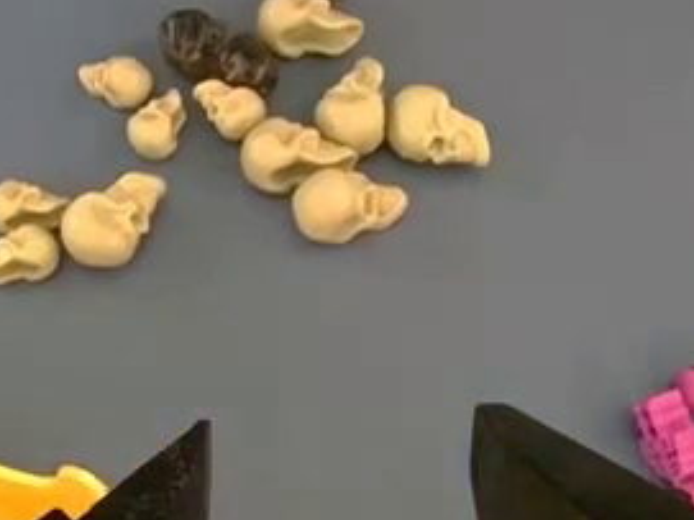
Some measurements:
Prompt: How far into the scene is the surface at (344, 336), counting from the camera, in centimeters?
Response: About 24.0 centimeters

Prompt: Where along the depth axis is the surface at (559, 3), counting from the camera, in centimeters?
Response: About 30.9 centimeters

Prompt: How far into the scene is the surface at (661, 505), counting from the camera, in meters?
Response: About 0.079 meters

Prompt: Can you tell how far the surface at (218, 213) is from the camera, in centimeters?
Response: About 25.3 centimeters

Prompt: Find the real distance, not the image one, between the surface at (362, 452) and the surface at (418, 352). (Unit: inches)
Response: About 1.3 inches

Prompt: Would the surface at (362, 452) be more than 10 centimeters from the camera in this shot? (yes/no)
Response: Yes

